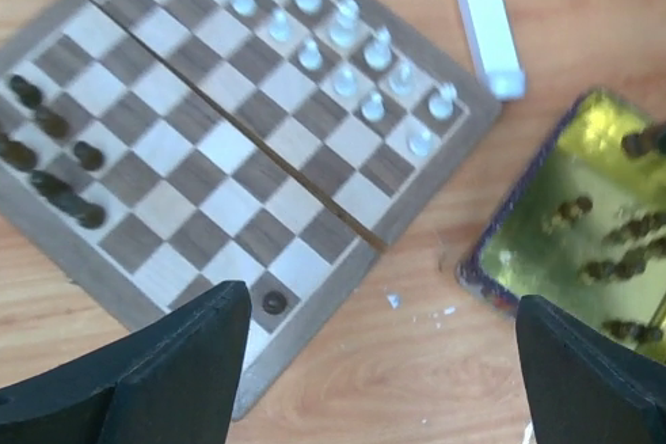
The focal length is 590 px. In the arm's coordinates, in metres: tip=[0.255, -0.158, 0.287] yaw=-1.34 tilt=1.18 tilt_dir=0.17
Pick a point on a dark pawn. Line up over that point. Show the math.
Dark pawn: at (91, 159)
Going straight down, the gripper lands at: (320, 370)
Gap right in the picture ≈ -0.157 m
Gap up in the picture ≈ 0.124 m
Picture right, in the arm's axes = (cos(yaw), sin(yaw)) = (cos(-1.34), sin(-1.34)) = (0.229, -0.973)
Picture up, in the arm's axes = (-sin(yaw), cos(yaw)) = (0.973, 0.229)
Move = gap right × picture right + gap up × picture up = -0.157 × (0.229, -0.973) + 0.124 × (0.973, 0.229) = (0.085, 0.181) m
Goal = tip + move = (0.255, -0.158) + (0.085, 0.181) = (0.340, 0.023) m
Length of the move = √(0.085² + 0.181²) = 0.200 m
Already lined up (within 0.02 m)? 0.200 ≥ 0.02, so no
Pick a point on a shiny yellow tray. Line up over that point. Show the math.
Shiny yellow tray: at (543, 243)
Going straight down, the gripper lands at: (320, 370)
Gap right in the picture ≈ 0.163 m
Gap up in the picture ≈ 0.098 m
Picture right, in the arm's axes = (cos(yaw), sin(yaw)) = (cos(-1.34), sin(-1.34)) = (0.229, -0.973)
Picture up, in the arm's axes = (-sin(yaw), cos(yaw)) = (0.973, 0.229)
Move = gap right × picture right + gap up × picture up = 0.163 × (0.229, -0.973) + 0.098 × (0.973, 0.229) = (0.133, -0.136) m
Goal = tip + move = (0.255, -0.158) + (0.133, -0.136) = (0.388, -0.294) m
Length of the move = √(0.133² + (-0.136)²) = 0.190 m
Already lined up (within 0.02 m)? 0.190 ≥ 0.02, so no
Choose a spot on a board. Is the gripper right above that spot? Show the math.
Board: at (259, 189)
Going straight down, the gripper lands at: (320, 370)
Gap right in the picture ≈ -0.049 m
Gap up in the picture ≈ 0.115 m
Picture right, in the arm's axes = (cos(yaw), sin(yaw)) = (cos(-1.34), sin(-1.34)) = (0.229, -0.973)
Picture up, in the arm's axes = (-sin(yaw), cos(yaw)) = (0.973, 0.229)
Move = gap right × picture right + gap up × picture up = -0.049 × (0.229, -0.973) + 0.115 × (0.973, 0.229) = (0.101, 0.074) m
Goal = tip + move = (0.255, -0.158) + (0.101, 0.074) = (0.356, -0.084) m
Length of the move = √(0.101² + 0.074²) = 0.125 m
Lined up (within 0.02 m)? 0.125 ≥ 0.02, so no
